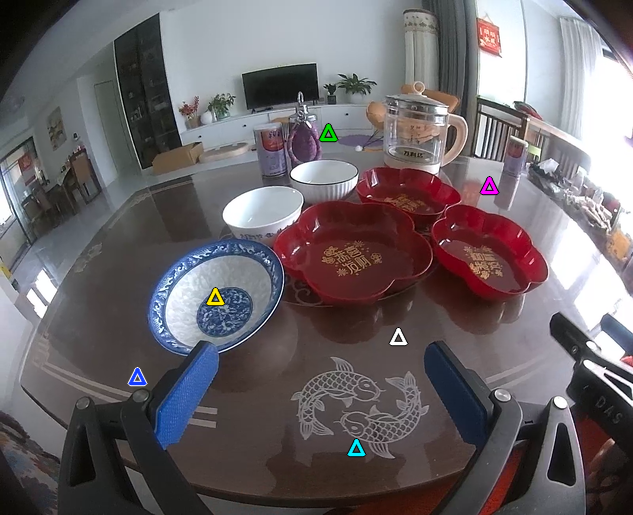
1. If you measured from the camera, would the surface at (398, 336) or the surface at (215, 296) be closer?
The surface at (398, 336).
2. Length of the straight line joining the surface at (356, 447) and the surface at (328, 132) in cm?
295.9 cm.
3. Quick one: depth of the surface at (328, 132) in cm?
252.3 cm.
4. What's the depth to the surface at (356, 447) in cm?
15.7 cm.
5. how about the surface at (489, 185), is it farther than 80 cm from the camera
No.
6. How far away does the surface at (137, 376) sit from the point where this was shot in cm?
20.0 cm.
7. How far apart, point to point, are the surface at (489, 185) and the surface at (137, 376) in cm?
77.1 cm.
